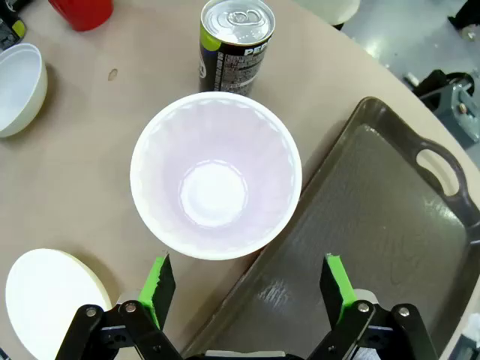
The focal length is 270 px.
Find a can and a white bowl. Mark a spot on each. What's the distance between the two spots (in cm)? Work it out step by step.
Can: at (237, 28), depth ≈ 15.7 cm
White bowl: at (215, 170), depth ≈ 24.2 cm
Offset in the image plane ≈ 9.1 cm
Depth offset = 24.2 − 15.7 = 8.5 cm
Distance = √(offset in the image plane² + depth offset²) = √(9.1² + 8.5²) = 12.5 cm
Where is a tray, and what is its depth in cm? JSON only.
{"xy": [373, 209], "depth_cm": 26.6}
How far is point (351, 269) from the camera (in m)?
0.253
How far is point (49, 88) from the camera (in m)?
0.248
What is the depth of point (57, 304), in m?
0.173
